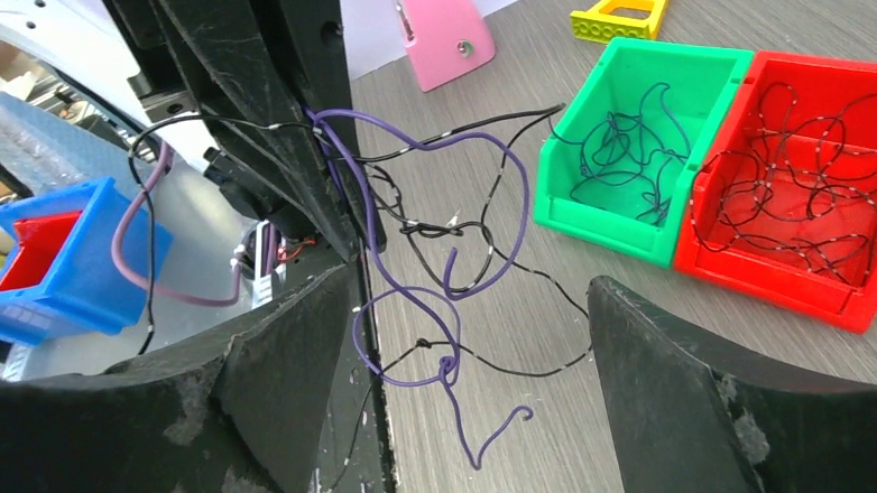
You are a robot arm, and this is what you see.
How deep is the red bin seen at (783, 280) relative to the fingertips, in the gripper's pointing direction? Round it. approx. 9 centimetres
Looking at this frame, how far are the fingertips from the green bin seen at (603, 233)? Round it. approx. 26 centimetres
For alignment with the red bin seen at (783, 280), is a left correction of the hand required? no
